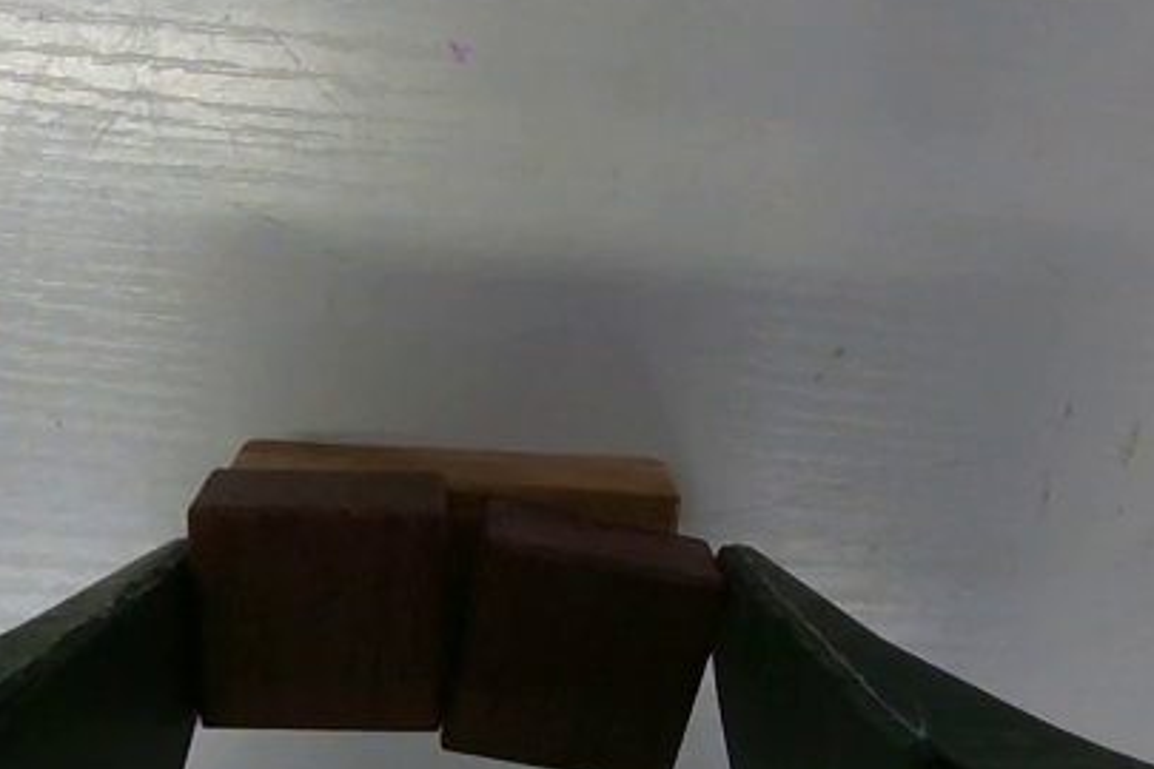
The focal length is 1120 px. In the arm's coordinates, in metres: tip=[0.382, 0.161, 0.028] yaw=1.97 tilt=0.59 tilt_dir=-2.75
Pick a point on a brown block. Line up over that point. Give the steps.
Brown block: pixel (320, 571)
Spot straight below the gripper: (457, 571)
Gap right in the picture ~ -0.016 m
Gap up in the picture ~ 0.007 m
Picture right, in the arm's axes = (cos(yaw), sin(yaw)) = (cos(1.97), sin(1.97)) = (-0.389, 0.921)
Picture up, in the arm's axes = (-sin(yaw), cos(yaw)) = (-0.921, -0.389)
Move = gap right * picture right + gap up * picture up = -0.016 * (-0.389, 0.921) + 0.007 * (-0.921, -0.389) = (0.000, -0.017) m
New position = tip + move = (0.382, 0.161) + (0.000, -0.017) = (0.382, 0.144) m
Distance to move = sqrt(0.000**2 + (-0.017)**2) = 0.017 m
Already lined up (within 0.02 m)? 0.017 < 0.02, so yes
